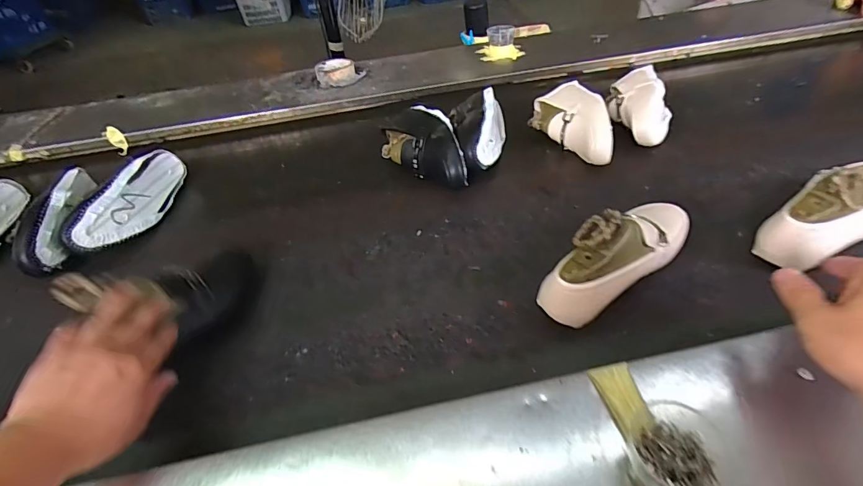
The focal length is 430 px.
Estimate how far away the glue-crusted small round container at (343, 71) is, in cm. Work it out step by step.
Edges: (315, 75), (366, 71)
Physical size across the view ≈ 11.6 cm
Size in pixels = √((366 - 315)² + (75 - 71)²) = 51 px
Distance from the camera = focal length · physical size / size in pixels = 430 · 11.6 / 51 = 97.8 cm
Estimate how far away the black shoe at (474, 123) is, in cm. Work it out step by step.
Edges: (469, 97), (495, 164)
Physical size across the view ≈ 12.4 cm
Size in pixels = √((495 - 469)² + (164 - 97)²) = 72 px
Distance from the camera = focal length · physical size / size in pixels = 430 · 12.4 / 72 = 74.1 cm
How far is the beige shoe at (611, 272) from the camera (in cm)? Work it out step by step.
Edges: (540, 308), (677, 205)
Physical size across the view ≈ 19.4 cm
Size in pixels = √((677 - 540)² + (308 - 205)²) = 171 px
Distance from the camera = focal length · physical size / size in pixels = 430 · 19.4 / 171 = 48.8 cm
